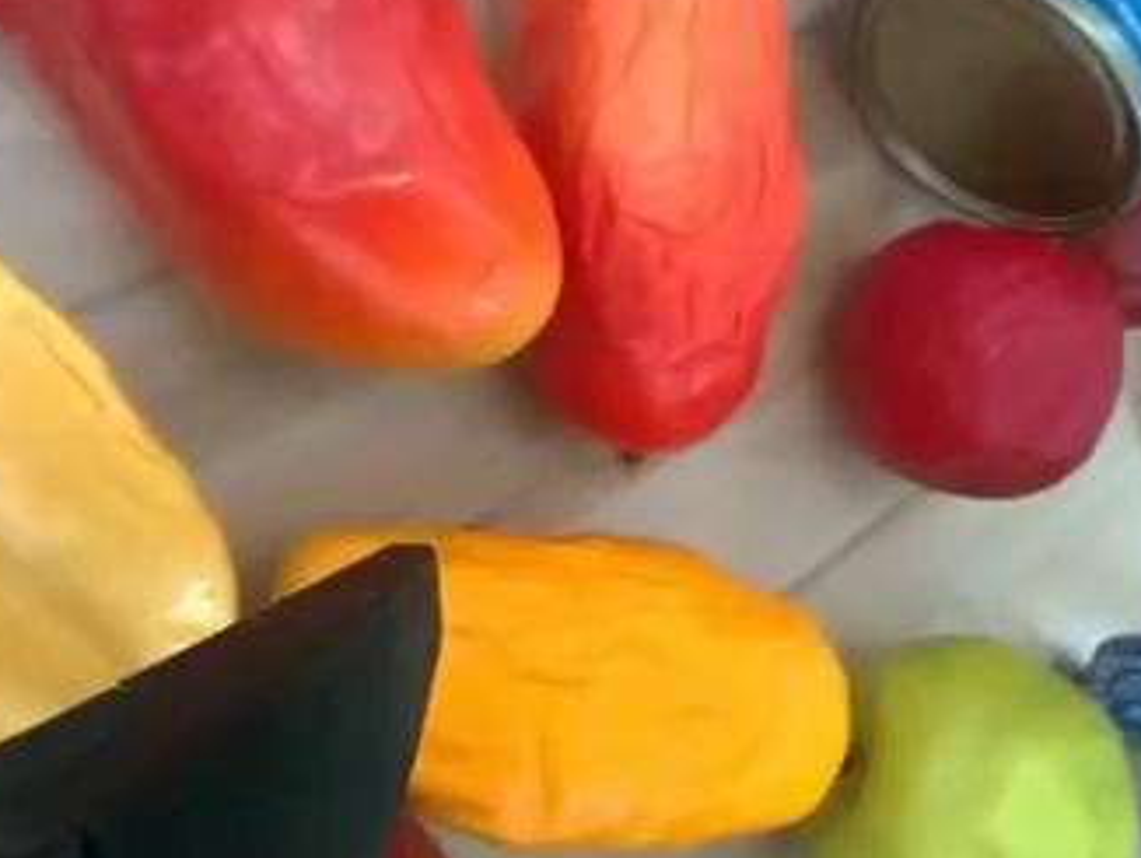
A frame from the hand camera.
If the robot kept only the right half of the image, would the red tomato at column 974, row 355 still be visible?
Answer: yes
If a robot that mixes up left and right were told to grab the one on the right in this view, which of the long red pepper at column 211, row 36 or the green apple would it grab?
Answer: the long red pepper
Which arrow key, right or left, moves a cursor on this image from the red tomato at column 974, row 355 toward the long red pepper at column 211, row 36?
Answer: left
To drag the green apple toward the centre of the photo, which way should it be pulled, right or left?
Answer: left
